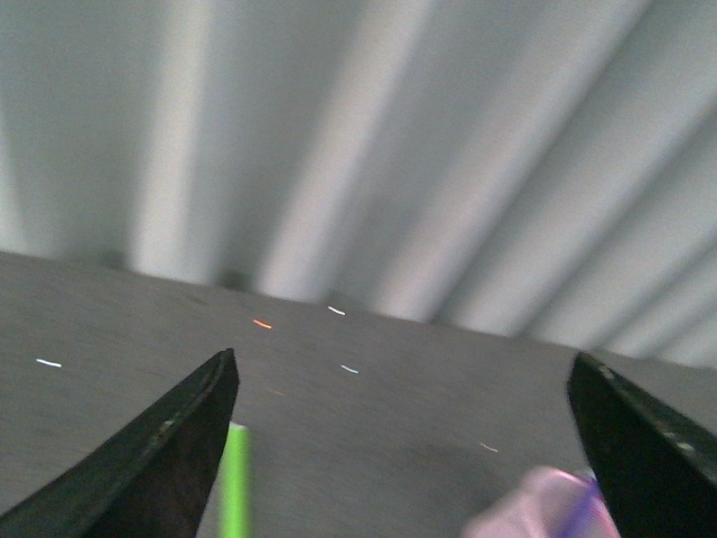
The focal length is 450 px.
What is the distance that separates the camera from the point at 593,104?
0.481 m

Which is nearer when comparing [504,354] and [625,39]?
[625,39]

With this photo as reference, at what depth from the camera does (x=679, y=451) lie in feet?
0.227

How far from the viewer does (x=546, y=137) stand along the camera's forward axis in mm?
471

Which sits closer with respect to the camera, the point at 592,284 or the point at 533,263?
the point at 533,263

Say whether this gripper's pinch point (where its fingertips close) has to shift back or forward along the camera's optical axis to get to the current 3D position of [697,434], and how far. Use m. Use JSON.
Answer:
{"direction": "back", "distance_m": 0.029}

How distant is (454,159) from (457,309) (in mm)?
253

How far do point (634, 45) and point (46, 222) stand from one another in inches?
24.54

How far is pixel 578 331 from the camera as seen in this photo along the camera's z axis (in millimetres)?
708

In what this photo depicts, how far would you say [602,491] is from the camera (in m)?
0.089

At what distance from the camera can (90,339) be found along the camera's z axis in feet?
1.406

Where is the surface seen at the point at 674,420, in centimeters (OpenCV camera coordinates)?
(5.4, 2.5, 7.6)

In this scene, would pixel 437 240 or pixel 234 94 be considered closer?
pixel 234 94

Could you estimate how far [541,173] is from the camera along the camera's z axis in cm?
53.9

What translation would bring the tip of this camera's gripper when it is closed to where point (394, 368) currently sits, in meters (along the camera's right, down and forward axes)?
(0.037, 0.093, 0.453)

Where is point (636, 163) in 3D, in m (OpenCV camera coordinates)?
(0.312, -0.126, 0.496)

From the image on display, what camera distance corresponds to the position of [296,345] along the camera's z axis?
1.708 feet

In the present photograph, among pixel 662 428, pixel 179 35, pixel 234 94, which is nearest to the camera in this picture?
pixel 662 428

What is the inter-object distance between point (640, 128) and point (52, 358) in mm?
629

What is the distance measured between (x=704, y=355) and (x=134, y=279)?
3.215 ft

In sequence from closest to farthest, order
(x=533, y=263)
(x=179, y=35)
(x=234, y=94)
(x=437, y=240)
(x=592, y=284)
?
(x=179, y=35) < (x=234, y=94) < (x=437, y=240) < (x=533, y=263) < (x=592, y=284)

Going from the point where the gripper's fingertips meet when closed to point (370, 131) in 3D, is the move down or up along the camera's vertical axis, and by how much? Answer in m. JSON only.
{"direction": "up", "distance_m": 0.158}

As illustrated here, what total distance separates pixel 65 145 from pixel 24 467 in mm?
286

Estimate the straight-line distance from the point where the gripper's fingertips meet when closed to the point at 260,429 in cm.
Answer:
35.7

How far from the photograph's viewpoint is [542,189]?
1.793 feet

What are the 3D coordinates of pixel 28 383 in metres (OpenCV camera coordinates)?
(-0.279, 0.092, 0.375)

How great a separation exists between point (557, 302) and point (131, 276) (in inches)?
23.87
